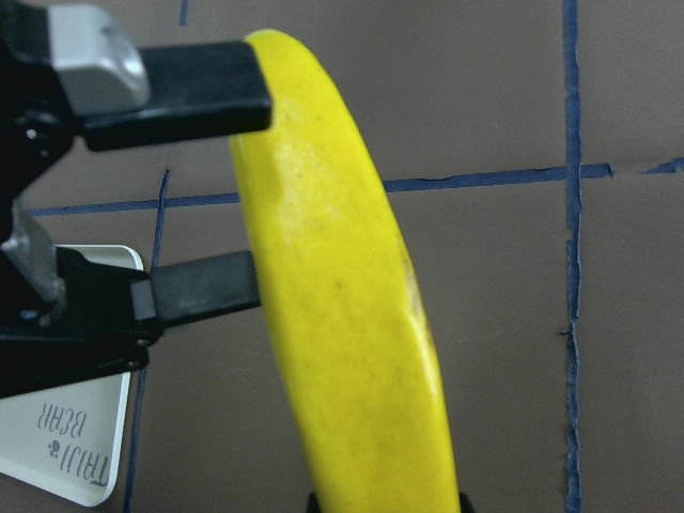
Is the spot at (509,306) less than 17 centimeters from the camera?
no
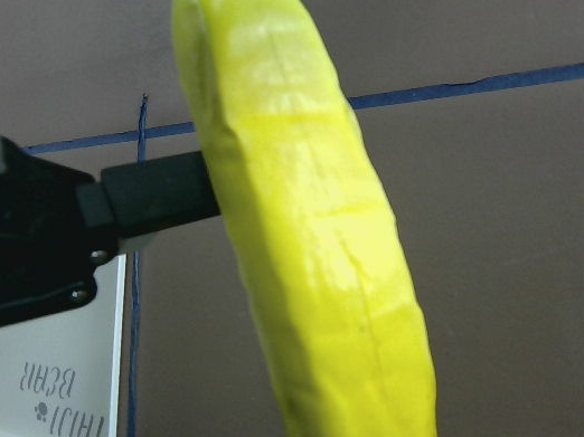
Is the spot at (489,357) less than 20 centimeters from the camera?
no
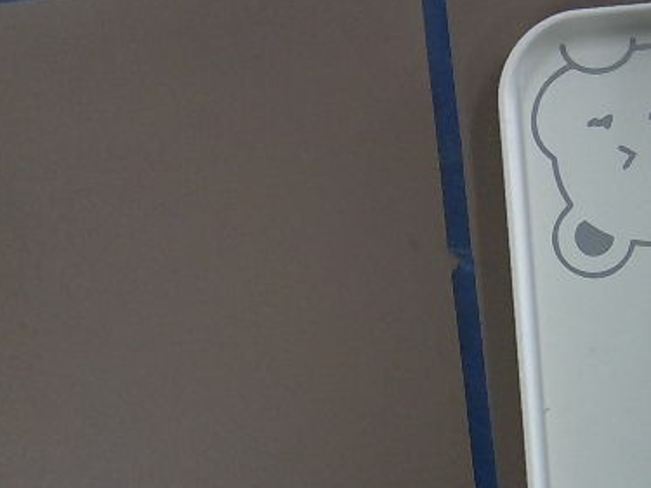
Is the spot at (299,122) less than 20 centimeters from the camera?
no
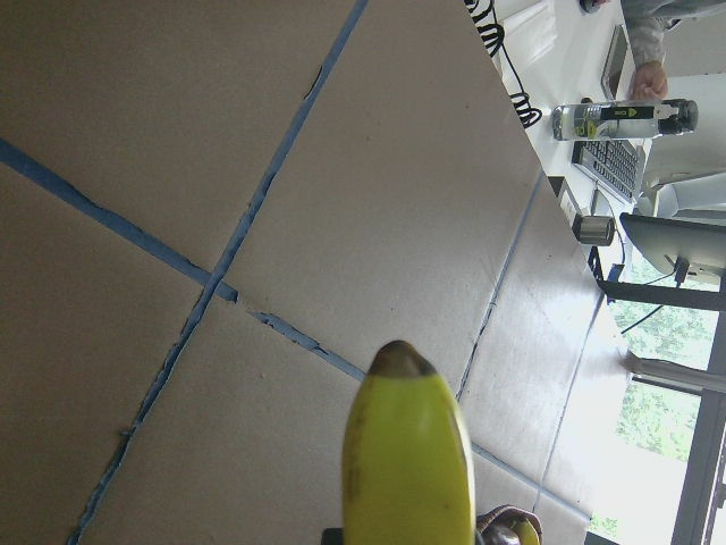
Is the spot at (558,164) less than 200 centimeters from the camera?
yes
